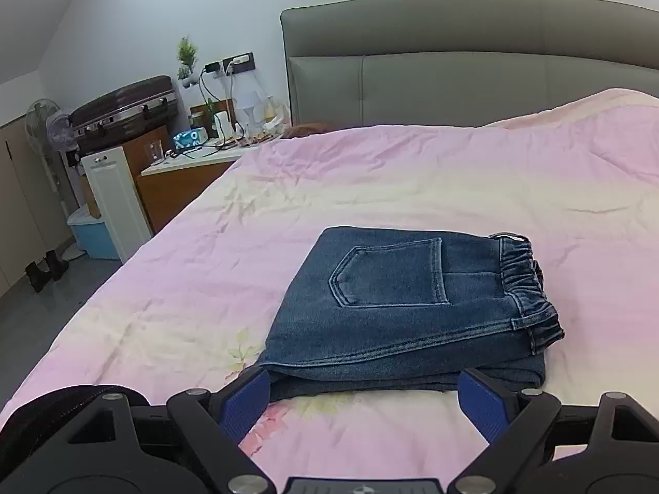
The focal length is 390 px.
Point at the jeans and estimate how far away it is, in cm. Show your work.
Pixel: (380, 307)
Edges: (276, 314), (550, 303)
Apparent size = √((550 - 276)² + (314 - 303)²) = 274 px
Physical size ≈ 29.6 cm
Depth = focal length × physical size / apparent size = 390 × 29.6 / 274 = 42.1 cm
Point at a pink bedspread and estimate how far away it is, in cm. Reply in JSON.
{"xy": [644, 202], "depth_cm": 64.6}
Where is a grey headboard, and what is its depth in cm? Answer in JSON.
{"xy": [428, 57], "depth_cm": 119.9}
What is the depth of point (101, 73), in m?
1.854
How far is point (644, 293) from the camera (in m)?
0.453
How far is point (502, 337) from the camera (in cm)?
34.9
